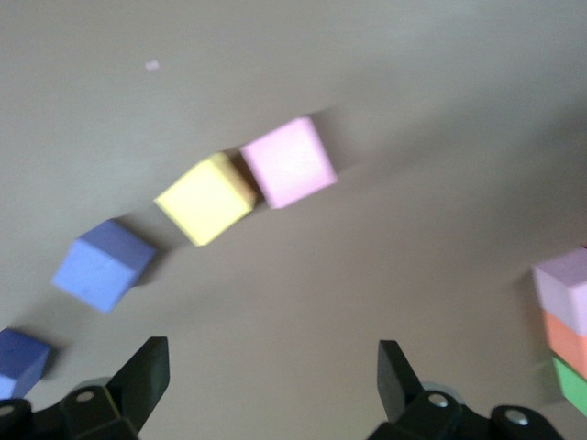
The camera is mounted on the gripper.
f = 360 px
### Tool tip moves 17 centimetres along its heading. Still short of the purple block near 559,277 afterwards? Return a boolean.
True

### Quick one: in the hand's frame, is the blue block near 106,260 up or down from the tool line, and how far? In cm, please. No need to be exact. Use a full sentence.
From the hand camera's perspective, the blue block near 106,260 is offset from the gripper centerline by 1 centimetre up.

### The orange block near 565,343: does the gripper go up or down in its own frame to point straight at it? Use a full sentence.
To aim directly at the orange block near 565,343, the end effector must shift, in its own frame, down.

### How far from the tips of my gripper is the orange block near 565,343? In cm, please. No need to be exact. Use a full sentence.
The orange block near 565,343 is located 42 centimetres from the end effector's fingertips.

